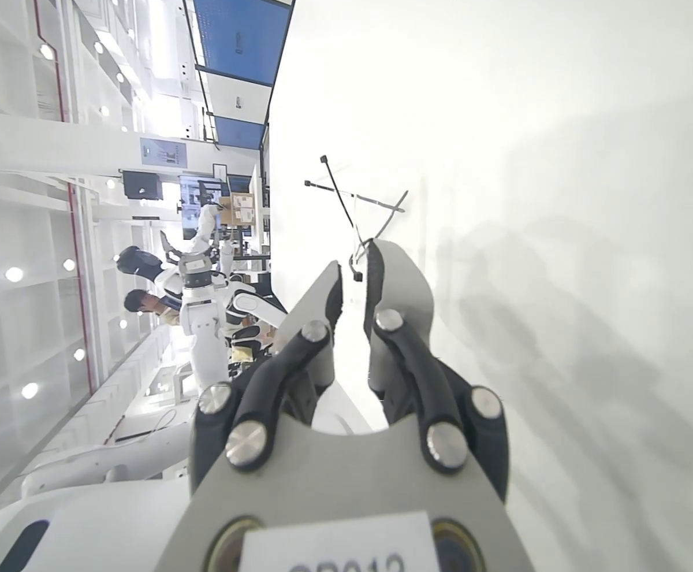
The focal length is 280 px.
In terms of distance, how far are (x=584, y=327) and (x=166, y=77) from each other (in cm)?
786.6

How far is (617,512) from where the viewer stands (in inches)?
3.21

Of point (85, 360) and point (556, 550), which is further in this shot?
point (85, 360)

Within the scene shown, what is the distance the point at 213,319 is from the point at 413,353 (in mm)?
742

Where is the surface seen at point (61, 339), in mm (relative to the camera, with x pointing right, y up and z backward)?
(-4992, -917, -4796)

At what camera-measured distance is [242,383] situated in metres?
0.075

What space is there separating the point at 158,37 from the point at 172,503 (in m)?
7.846

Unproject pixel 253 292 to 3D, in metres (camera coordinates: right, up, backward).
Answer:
(-0.762, -0.039, -2.259)

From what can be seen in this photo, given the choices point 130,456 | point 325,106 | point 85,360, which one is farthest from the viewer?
point 85,360

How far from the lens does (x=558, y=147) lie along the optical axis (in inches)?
3.40

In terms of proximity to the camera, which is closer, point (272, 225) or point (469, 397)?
point (469, 397)

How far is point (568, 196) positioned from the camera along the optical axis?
0.085 m

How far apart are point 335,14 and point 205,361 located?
76.8 cm

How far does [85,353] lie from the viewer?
17.147ft

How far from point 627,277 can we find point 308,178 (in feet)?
1.278

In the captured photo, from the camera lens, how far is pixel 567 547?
0.316ft

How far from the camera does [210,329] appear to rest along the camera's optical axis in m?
0.712

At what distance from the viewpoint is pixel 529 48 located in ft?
0.298

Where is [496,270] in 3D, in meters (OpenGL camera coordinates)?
(0.068, 0.007, -0.114)

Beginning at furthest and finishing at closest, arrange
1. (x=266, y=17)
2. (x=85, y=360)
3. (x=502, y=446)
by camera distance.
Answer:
(x=85, y=360) > (x=266, y=17) > (x=502, y=446)

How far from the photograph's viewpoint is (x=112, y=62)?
5.138m

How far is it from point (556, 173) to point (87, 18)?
8004 mm

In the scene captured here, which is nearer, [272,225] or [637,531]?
[637,531]
